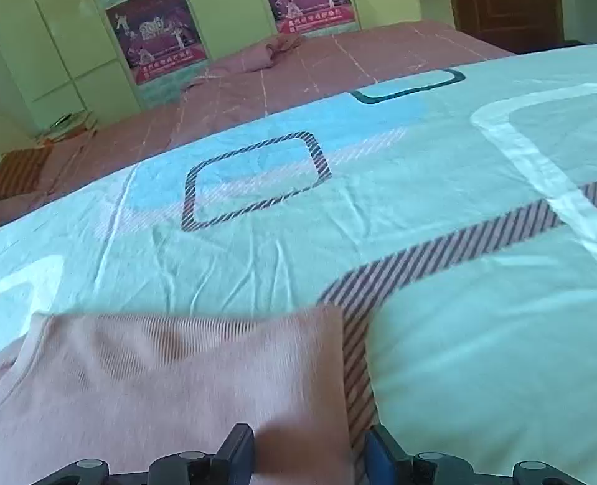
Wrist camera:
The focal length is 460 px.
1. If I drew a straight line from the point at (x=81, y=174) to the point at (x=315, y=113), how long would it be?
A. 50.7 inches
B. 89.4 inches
A
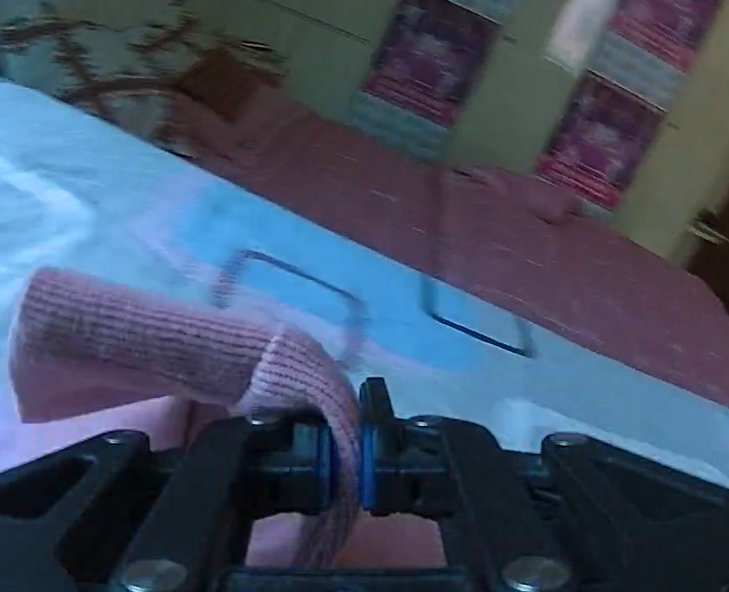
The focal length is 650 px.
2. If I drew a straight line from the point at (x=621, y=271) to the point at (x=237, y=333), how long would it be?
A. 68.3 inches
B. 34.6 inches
A
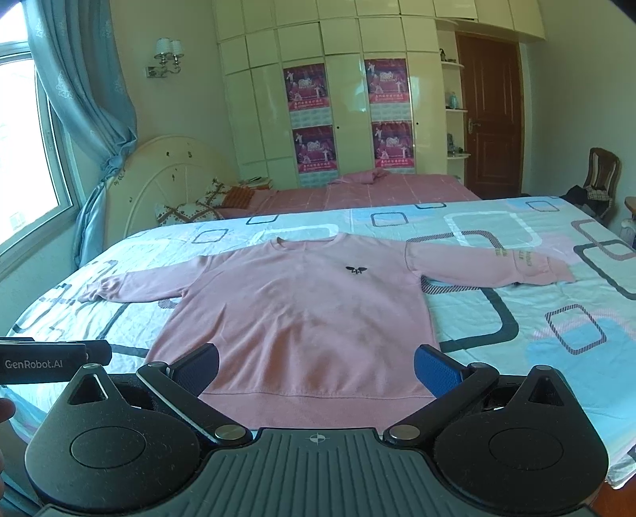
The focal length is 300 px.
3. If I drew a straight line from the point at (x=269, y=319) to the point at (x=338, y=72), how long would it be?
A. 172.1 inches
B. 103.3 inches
B
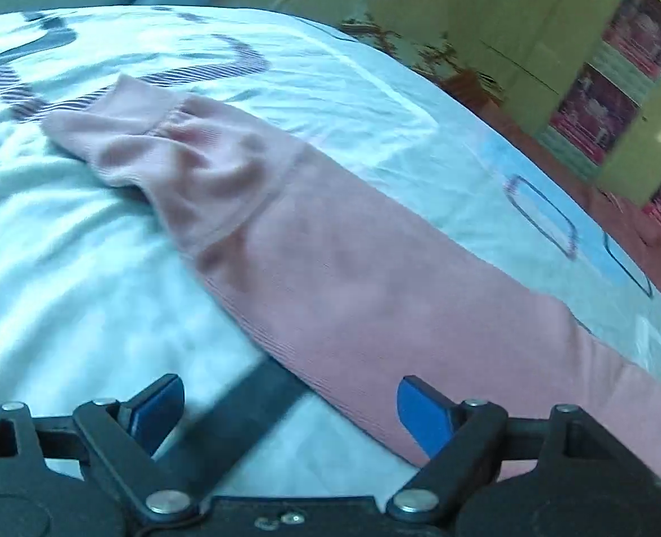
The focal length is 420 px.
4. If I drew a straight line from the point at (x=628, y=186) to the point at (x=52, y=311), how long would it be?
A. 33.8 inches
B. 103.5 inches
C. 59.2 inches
B
